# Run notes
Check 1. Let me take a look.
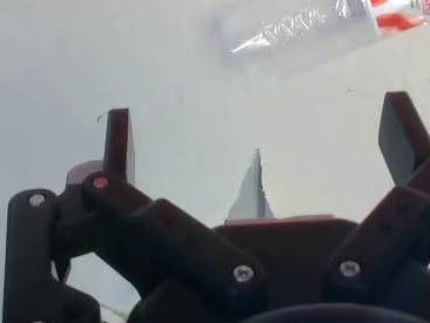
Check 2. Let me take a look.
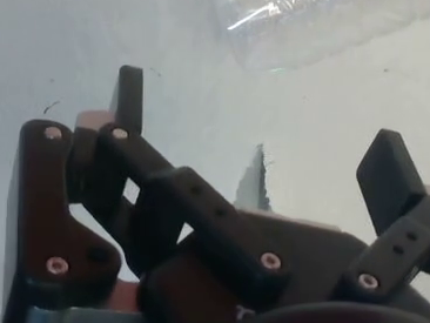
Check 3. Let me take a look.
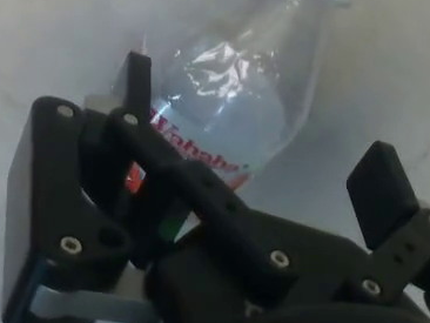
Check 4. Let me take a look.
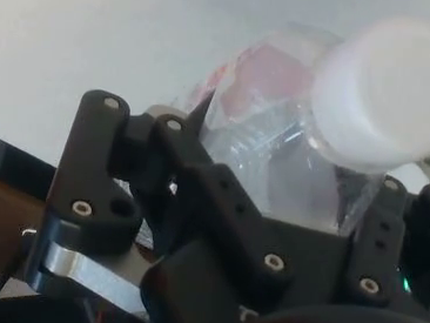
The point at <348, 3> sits 46.3 cm from the camera.
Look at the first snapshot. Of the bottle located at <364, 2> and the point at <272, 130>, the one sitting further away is the point at <272, 130>.
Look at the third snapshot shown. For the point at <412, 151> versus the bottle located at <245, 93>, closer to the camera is the bottle located at <245, 93>.
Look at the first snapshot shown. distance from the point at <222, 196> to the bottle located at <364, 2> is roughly 27.5 cm
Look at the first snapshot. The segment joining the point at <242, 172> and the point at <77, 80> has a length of 19.1 cm.
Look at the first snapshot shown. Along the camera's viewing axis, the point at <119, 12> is 59.3 cm out.
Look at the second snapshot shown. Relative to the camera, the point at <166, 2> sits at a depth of 43.3 cm.
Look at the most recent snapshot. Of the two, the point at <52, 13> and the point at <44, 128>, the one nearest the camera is the point at <52, 13>.
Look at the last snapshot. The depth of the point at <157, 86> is 58.0 cm.
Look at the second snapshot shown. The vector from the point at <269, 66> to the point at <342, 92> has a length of 5.8 cm.
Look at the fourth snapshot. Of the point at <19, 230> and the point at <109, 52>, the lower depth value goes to the point at <109, 52>.
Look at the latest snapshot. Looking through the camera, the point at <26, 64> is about 57.3 cm away.
